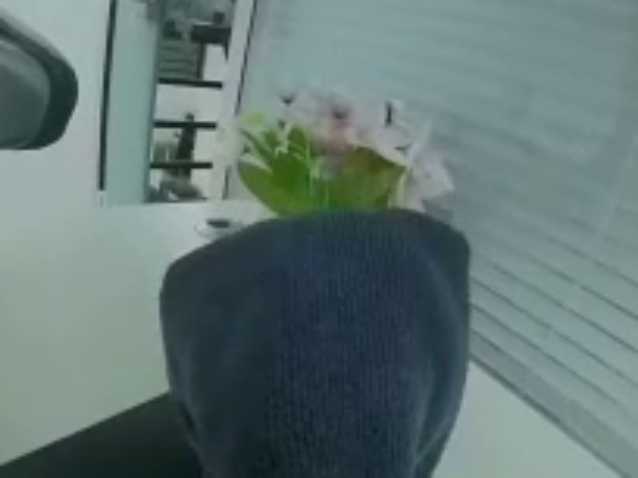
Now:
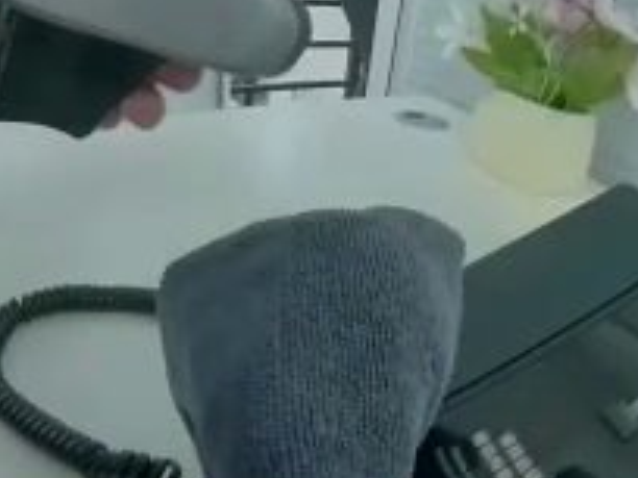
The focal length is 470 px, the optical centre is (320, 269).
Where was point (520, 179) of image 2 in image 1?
hidden
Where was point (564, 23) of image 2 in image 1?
[335, 141]
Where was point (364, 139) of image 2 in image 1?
[144, 252]
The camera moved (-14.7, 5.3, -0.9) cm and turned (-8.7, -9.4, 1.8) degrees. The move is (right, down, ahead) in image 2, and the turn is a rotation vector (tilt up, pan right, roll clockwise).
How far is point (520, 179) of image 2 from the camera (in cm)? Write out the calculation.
Same point in image 1: hidden, so can't triangulate
Estimated depth ≈ 41.7 cm
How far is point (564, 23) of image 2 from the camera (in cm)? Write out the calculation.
Same point in image 1: (335, 141)
Lens distortion: too large to triangulate
Estimated depth ≈ 36.0 cm
